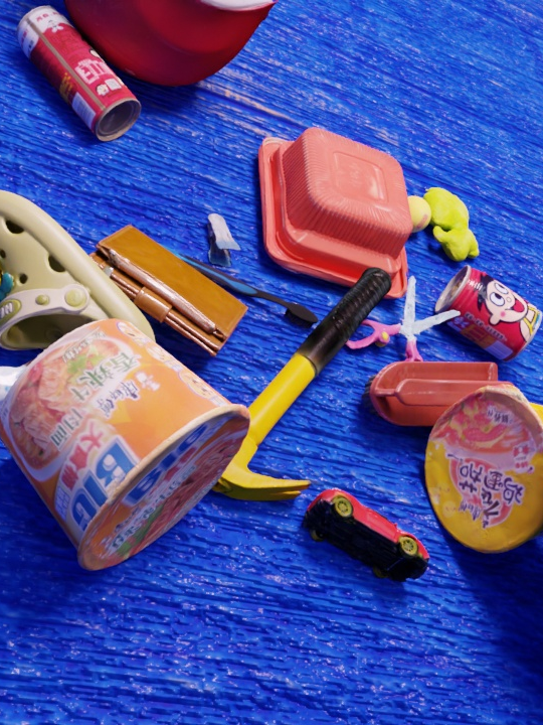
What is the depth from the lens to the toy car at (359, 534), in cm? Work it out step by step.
Opposite edges: (309, 504), (425, 571)
True span across the view ≈ 10.7 cm
Span in pixels = √((425 - 309)² + (571 - 504)²) = 134 px
Focal length ≈ 920 px
Depth = focal length · true span / span in pixels = 920 · 10.7 / 134 = 73.5 cm
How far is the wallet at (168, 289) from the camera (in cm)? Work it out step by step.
Opposite edges: (99, 241), (232, 334)
True span across the view ≈ 13.6 cm
Span in pixels = √((232 - 99)² + (334 - 241)²) = 162 px
Depth = focal length · true span / span in pixels = 920 · 13.6 / 162 = 77.2 cm
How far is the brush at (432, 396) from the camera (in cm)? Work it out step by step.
Opposite edges: (370, 381), (496, 383)
True span across the view ≈ 11.6 cm
Span in pixels = √((496 - 370)² + (383 - 381)²) = 126 px
Depth = focal length · true span / span in pixels = 920 · 11.6 / 126 = 84.7 cm
